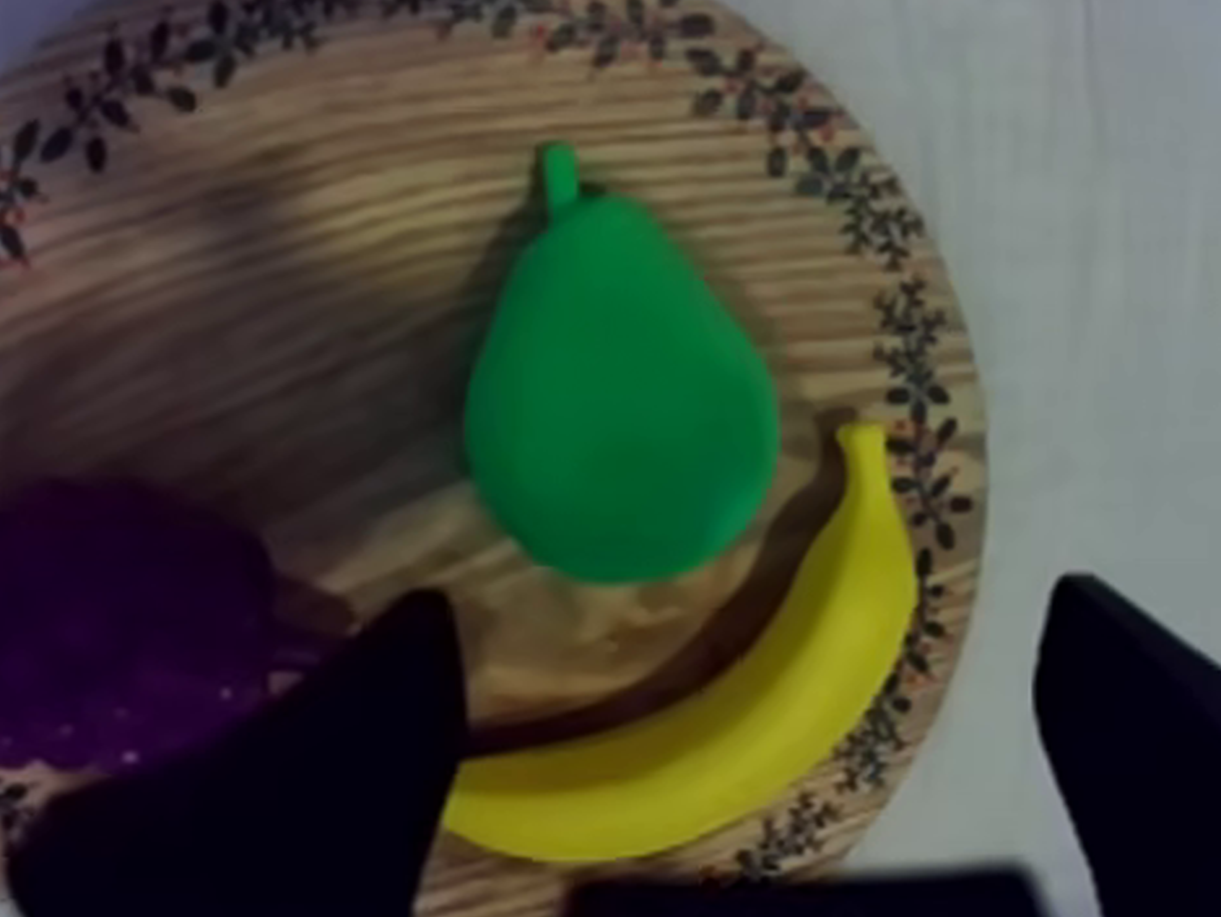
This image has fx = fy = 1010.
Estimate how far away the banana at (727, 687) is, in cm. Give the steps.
Physical span ≈ 13.6 cm
Opposite edges: (533, 860), (904, 530)
Apparent span = √((904 − 533)² + (860 − 530)²) = 497 px
Distance from the camera = focal length × physical span / apparent span = 1010 × 13.6 / 497 = 27.6 cm
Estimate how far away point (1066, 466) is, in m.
0.331
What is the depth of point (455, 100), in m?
0.225
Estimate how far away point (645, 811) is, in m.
0.250
